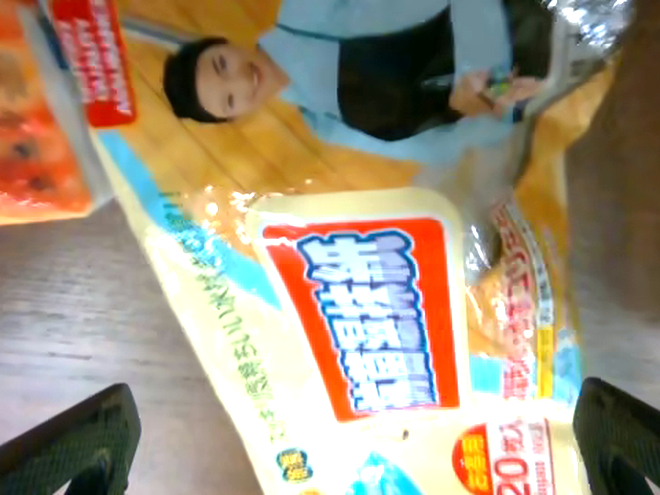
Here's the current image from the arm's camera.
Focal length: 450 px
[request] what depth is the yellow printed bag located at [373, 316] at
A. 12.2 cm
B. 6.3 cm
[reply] A
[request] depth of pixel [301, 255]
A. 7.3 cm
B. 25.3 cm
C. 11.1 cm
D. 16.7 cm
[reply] C
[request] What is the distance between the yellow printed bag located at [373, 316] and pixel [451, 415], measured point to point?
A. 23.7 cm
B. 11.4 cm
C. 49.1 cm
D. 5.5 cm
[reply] D
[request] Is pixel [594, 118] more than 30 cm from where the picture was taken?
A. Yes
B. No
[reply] B
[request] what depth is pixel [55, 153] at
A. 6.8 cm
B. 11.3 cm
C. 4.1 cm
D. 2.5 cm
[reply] B
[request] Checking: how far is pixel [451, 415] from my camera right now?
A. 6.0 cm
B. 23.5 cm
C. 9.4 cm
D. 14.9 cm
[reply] D
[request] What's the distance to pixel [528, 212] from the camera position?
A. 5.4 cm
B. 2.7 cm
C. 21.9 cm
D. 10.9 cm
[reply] D
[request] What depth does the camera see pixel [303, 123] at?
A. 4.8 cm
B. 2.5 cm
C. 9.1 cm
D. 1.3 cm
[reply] C
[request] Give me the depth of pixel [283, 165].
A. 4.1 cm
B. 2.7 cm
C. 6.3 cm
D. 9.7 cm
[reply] D
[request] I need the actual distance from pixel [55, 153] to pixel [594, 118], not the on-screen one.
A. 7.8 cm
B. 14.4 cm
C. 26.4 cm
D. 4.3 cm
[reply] B
